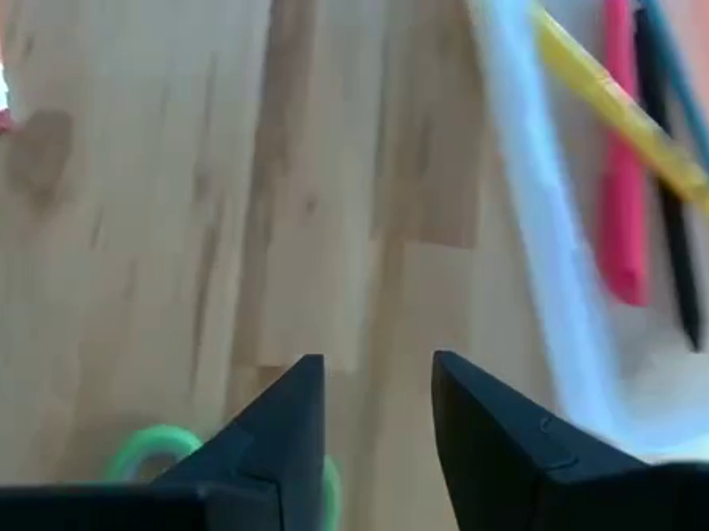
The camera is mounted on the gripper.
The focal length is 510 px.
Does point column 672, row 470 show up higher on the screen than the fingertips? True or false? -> False.
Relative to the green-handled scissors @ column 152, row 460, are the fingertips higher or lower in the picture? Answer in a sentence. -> In the picture, the fingertips appear higher than the green-handled scissors @ column 152, row 460.
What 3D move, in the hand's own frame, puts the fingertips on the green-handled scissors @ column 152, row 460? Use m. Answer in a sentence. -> The fingertips will meet the green-handled scissors @ column 152, row 460 after a gripper-frame move of 0.062 meters left, 0.046 meters down and 0.028 meters forward.
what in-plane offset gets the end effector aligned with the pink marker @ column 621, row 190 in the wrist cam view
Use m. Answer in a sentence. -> Before approaching the pink marker @ column 621, row 190, the arm must first move 0.104 meters right and 0.022 meters up.
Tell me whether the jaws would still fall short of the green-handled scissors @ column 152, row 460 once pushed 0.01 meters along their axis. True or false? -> true
